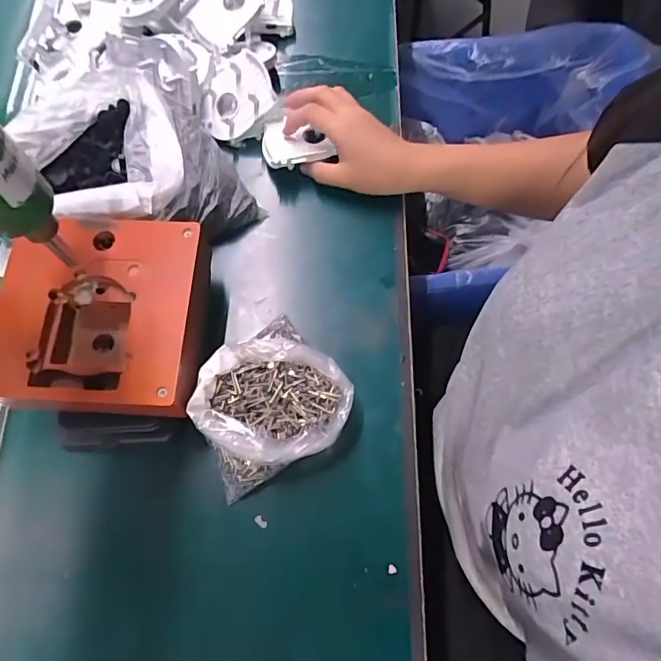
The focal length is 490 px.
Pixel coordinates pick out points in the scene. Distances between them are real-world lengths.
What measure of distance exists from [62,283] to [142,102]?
0.650 ft

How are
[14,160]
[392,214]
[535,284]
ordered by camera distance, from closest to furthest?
[14,160]
[535,284]
[392,214]

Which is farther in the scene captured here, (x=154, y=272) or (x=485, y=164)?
(x=485, y=164)

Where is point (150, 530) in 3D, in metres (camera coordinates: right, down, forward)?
(-0.153, 0.170, 0.397)

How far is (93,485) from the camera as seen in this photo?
0.40 meters

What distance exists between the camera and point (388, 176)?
0.45 m

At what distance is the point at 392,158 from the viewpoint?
0.45 m

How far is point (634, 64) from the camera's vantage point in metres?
0.69

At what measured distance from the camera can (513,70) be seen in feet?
2.35

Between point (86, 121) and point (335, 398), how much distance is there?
363mm

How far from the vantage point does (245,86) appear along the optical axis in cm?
49.2

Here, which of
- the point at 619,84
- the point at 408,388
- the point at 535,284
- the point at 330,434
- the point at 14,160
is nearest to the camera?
the point at 14,160

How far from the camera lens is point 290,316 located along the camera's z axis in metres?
0.43

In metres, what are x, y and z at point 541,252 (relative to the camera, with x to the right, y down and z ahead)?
(0.131, -0.048, 0.312)

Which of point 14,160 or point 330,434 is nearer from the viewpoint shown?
point 14,160

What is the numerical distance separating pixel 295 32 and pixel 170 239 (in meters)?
0.32

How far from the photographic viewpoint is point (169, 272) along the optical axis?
38.1 centimetres

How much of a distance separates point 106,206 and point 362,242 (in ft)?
0.74

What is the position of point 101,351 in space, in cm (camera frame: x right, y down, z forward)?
(-18.8, 1.8, 39.1)

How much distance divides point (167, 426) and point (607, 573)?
306 millimetres

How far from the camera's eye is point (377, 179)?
0.45m

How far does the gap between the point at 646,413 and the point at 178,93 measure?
46.6cm

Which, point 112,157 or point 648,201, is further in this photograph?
point 112,157
